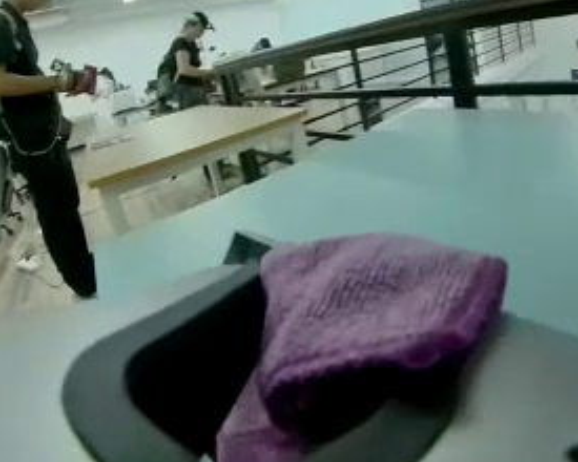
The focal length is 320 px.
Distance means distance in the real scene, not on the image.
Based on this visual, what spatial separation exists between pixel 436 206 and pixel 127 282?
379 millimetres

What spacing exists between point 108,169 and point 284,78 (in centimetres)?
185.3

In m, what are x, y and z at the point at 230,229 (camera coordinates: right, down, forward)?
(-0.080, 0.000, 0.441)

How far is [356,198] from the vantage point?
0.446 meters

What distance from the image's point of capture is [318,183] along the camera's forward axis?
1.691 ft

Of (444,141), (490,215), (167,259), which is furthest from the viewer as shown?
(444,141)

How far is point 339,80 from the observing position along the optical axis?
2690mm

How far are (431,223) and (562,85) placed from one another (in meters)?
0.578

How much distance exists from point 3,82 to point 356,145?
1345mm

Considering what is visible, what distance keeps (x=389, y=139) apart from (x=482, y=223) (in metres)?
0.343

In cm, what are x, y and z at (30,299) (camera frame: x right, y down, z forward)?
(-152.5, 53.5, 168.6)

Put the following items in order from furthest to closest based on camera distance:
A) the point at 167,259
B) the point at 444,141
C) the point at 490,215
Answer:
1. the point at 444,141
2. the point at 167,259
3. the point at 490,215

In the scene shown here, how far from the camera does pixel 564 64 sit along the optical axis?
4820 mm

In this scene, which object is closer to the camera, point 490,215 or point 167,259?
point 490,215

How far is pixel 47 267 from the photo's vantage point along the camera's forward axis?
6.559ft

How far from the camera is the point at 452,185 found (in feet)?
1.344

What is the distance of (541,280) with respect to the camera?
24.1 centimetres

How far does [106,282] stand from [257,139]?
804 millimetres

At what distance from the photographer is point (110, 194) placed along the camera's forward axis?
33.44 inches

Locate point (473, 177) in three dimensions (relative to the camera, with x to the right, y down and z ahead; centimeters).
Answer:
(26.0, -6.0, 41.3)

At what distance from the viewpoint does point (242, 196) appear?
526 mm
